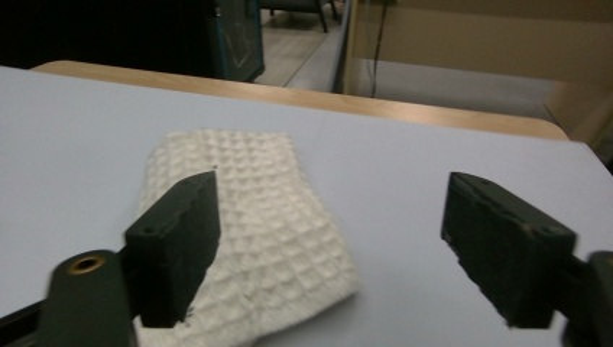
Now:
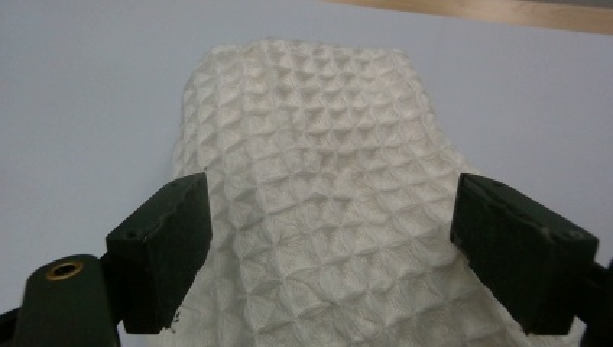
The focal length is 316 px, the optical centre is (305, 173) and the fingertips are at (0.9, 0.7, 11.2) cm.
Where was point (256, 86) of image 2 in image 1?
[193, 155]
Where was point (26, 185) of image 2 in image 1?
[22, 229]
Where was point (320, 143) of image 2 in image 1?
[229, 185]
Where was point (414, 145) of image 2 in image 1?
[285, 186]
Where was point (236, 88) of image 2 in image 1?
[180, 156]
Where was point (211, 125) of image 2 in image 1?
[165, 177]
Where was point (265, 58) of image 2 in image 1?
[199, 139]
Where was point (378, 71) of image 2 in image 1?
[269, 146]
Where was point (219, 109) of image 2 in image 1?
[169, 168]
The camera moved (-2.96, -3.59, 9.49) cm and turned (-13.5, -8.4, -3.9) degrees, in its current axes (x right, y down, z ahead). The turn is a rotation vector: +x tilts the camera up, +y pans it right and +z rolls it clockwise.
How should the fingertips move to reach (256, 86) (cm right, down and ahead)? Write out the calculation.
Match in image 1: (193, 155)
Lens distortion: small, but there's too little parallax to triangulate reliably
Estimated depth ≈ 13.9 cm
Right of the camera = (x − centre x) × depth ÷ focal length = (256 − 305) × 13.9 ÷ 316 = -2.2 cm
Down from the camera = (y − centre y) × depth ÷ focal length = (86 − 173) × 13.9 ÷ 316 = -3.8 cm
From the fingertips = (right, down, depth) − fingertips = (-2.2, -3.8, 13.9) − (0.9, 0.7, 11.2) = (-3.1, -4.5, 2.7) cm
Between the fingers? no
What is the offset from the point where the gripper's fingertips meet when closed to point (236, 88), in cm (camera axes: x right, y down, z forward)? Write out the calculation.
Match in image 1: (180, 156)
Lens distortion: small
Without the rotation = (180, 156) rotated by (13.5, 8.4, 3.9) degrees = (231, 74)
Shift in y = 74 − 88 = -14 px
Pixels from centre = 74 − 173 = -99 px
Depth = (focal length × move down − pixels from centre × move ahead) ÷ shift = (316 × (-3.59) − (-99) × 9.49) ÷ (-14) = (-1134.44 − (-939.51)) ÷ (-14) = -194.93 ÷ (-14) = 13.9 cm
Right of the camera = (x − centre x) × depth ÷ focal length = (236 − 305) × 13.9 ÷ 316 = -3.0 cm
Down from the camera = (y − centre y) × depth ÷ focal length = (88 − 173) × 13.9 ÷ 316 = -3.7 cm
From the fingertips = (right, down, depth) − fingertips = (-3.0, -3.7, 13.9) − (0.9, 0.7, 11.2) = (-3.9, -4.4, 2.7) cm
Between the fingers? no
